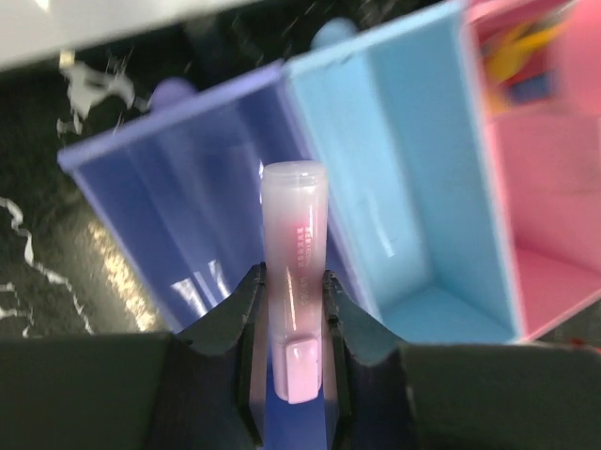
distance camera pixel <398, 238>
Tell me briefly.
Approximately 23.6 cm.
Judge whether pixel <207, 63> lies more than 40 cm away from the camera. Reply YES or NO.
NO.
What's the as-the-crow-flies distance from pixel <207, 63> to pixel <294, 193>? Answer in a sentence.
It comes to 8.2 cm.
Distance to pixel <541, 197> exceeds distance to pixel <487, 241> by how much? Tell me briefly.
5.0 cm.
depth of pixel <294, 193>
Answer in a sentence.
Pixel <294, 193> sits about 11.8 cm away.
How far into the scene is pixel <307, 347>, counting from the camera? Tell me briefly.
About 15.0 cm from the camera.
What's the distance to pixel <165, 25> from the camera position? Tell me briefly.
Close to 14.8 cm.
